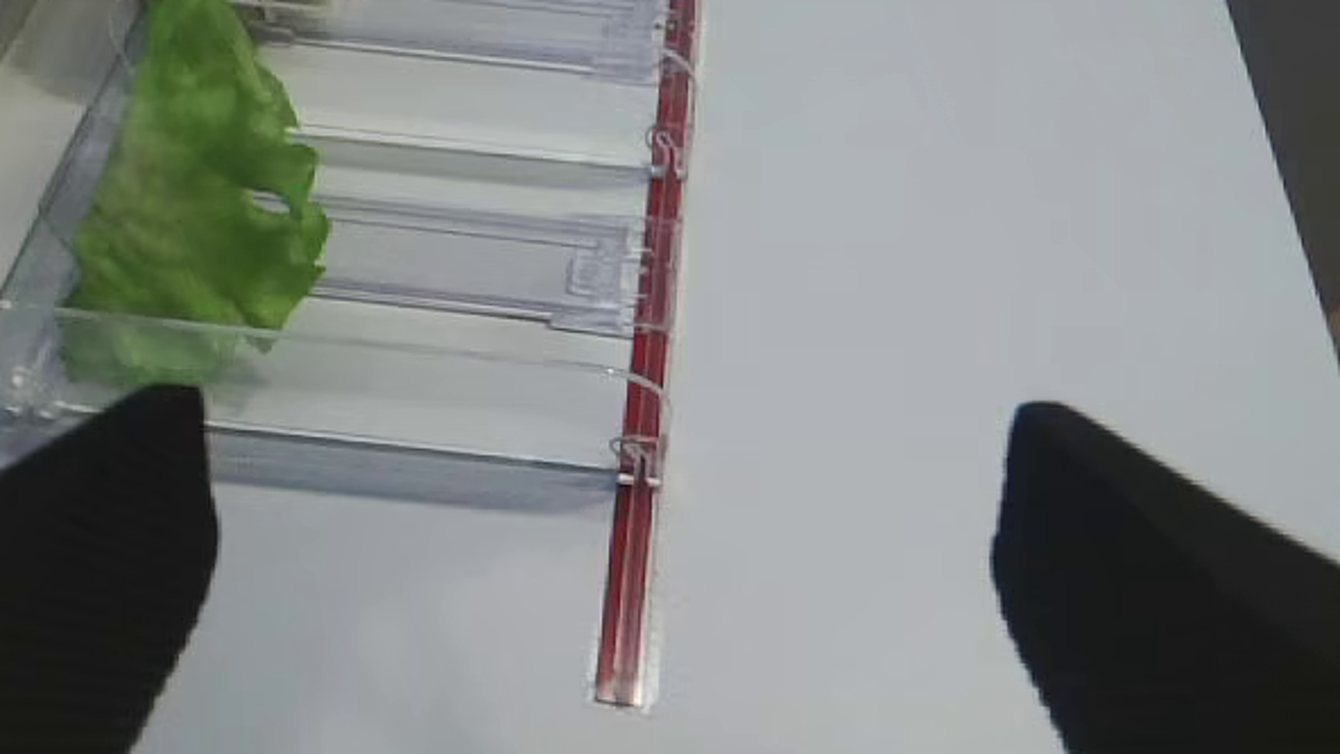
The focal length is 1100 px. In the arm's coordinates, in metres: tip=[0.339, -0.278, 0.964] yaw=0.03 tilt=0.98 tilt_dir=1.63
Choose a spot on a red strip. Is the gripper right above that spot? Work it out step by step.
Red strip: at (632, 533)
Going straight down, the gripper lands at: (649, 736)
Gap right in the image: about -0.004 m
Gap up in the image: about 0.049 m
Image right, in the arm's axes = (cos(yaw), sin(yaw)) = (cos(0.03), sin(0.03)) = (1.000, 0.030)
Image up, in the arm's axes = (-sin(yaw), cos(yaw)) = (-0.030, 1.000)
Move = gap right * image right + gap up * image up = -0.004 * (1.000, 0.030) + 0.049 * (-0.030, 1.000) = (-0.005, 0.049) m
New position = tip + move = (0.339, -0.278) + (-0.005, 0.049) = (0.334, -0.229) m
Distance to move = sqrt((-0.005)^2 + 0.049^2) = 0.049 m
Lined up (within 0.02 m)? 0.049 >= 0.02, so no
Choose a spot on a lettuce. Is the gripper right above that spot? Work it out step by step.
Lettuce: at (175, 243)
Going straight down, the gripper lands at: (649, 736)
Gap right in the image: about -0.119 m
Gap up in the image: about 0.109 m
Image right, in the arm's axes = (cos(yaw), sin(yaw)) = (cos(0.03), sin(0.03)) = (1.000, 0.030)
Image up, in the arm's axes = (-sin(yaw), cos(yaw)) = (-0.030, 1.000)
Move = gap right * image right + gap up * image up = -0.119 * (1.000, 0.030) + 0.109 * (-0.030, 1.000) = (-0.122, 0.105) m
New position = tip + move = (0.339, -0.278) + (-0.122, 0.105) = (0.217, -0.173) m
Distance to move = sqrt((-0.122)^2 + 0.105^2) = 0.161 m
Lined up (within 0.02 m)? 0.161 >= 0.02, so no
